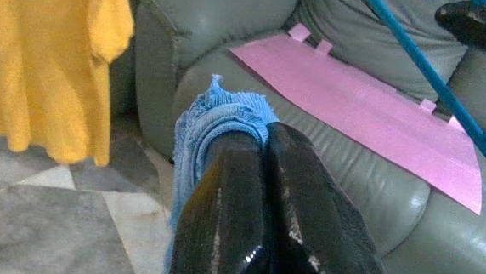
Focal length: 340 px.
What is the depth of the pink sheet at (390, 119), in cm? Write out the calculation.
True size: about 58.8 cm
Opposite edges: (257, 40), (480, 173)
Apparent size = sqrt((480 - 257)^2 + (173 - 40)^2) = 260 px
Distance = focal length * true size / apparent size = 340 * 58.8 / 260 = 76.9 cm
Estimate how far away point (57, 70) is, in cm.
69.6
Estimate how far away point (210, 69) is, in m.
0.751
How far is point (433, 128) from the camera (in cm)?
85.6
